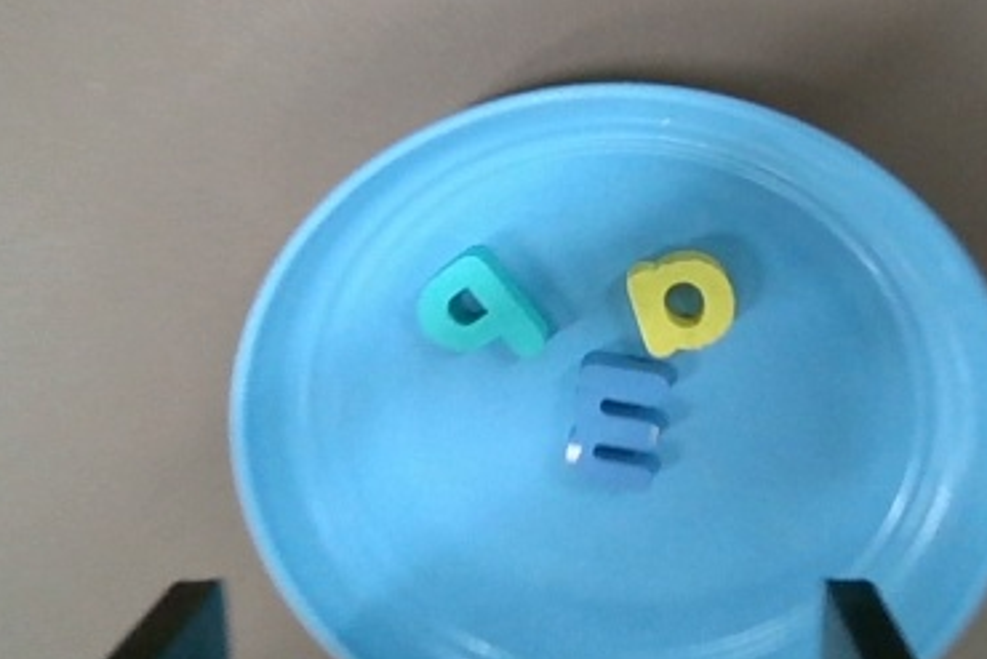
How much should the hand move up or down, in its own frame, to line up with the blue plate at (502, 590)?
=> 5.4 cm down
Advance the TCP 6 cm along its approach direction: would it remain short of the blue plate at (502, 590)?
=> yes
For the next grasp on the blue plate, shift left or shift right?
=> left
